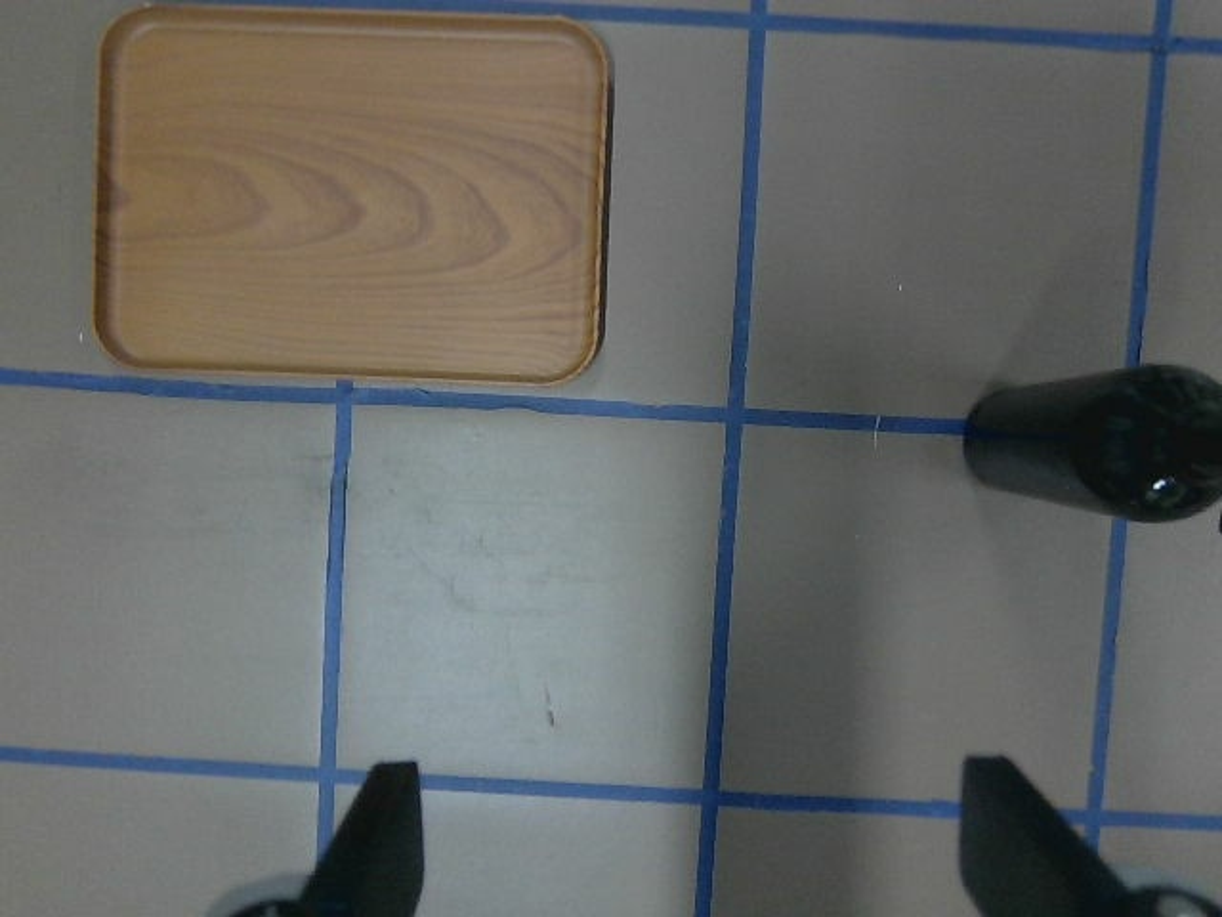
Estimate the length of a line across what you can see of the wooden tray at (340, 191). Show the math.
True size ≈ 30.9 cm
Opposite edges: (98, 184), (604, 203)
Size in pixels = √((604 − 98)² + (203 − 184)²) = 506 px
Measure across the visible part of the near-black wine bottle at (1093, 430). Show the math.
True size ≈ 6.2 cm
Opposite edges: (1093, 377), (1093, 509)
Size in pixels = 509 − 377 = 132 px
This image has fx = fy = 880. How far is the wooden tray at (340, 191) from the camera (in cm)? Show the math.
Distance = focal length × true size / size in pixels = 880 × 30.9 / 506 = 53.7 cm
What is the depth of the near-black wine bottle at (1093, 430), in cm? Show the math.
Distance = focal length × true size / size in pixels = 880 × 6.2 / 132 = 41.3 cm
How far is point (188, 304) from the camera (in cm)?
54.1
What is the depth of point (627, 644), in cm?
54.8
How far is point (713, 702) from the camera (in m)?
0.55
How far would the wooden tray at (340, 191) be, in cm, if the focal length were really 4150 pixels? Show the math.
Distance = focal length × true size / size in pixels = 4150 × 30.9 / 506 = 253.4 cm
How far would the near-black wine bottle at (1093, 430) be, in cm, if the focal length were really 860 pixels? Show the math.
Distance = focal length × true size / size in pixels = 860 × 6.2 / 132 = 40.4 cm
